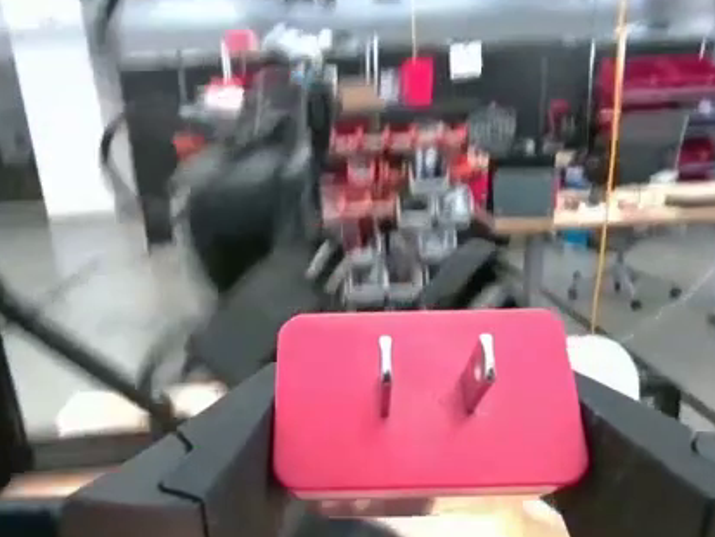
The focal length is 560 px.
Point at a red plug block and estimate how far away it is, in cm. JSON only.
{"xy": [428, 404], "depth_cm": 7.8}
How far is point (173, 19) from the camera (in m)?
4.069
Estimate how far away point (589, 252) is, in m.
3.599
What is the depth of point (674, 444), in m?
0.069
